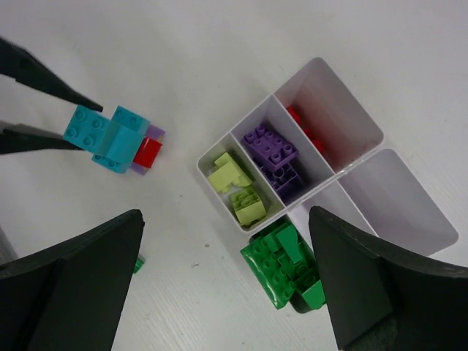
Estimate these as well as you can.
Do you know how far the fingertips are from the purple brick seen at <265, 145>?
0.174 m
